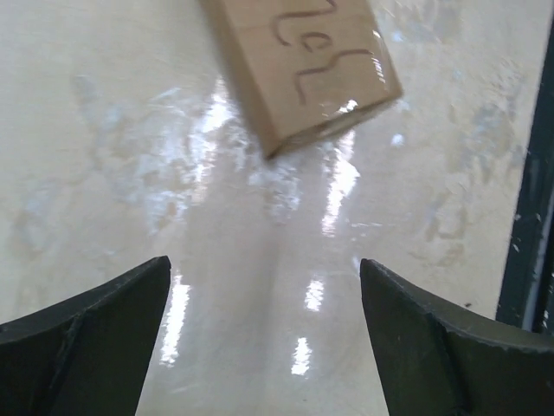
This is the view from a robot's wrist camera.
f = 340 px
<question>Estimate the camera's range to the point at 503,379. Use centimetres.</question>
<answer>5.6 cm</answer>
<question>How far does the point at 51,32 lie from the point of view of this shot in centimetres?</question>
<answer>21.9 cm</answer>
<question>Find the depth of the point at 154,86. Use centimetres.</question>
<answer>22.8 cm</answer>
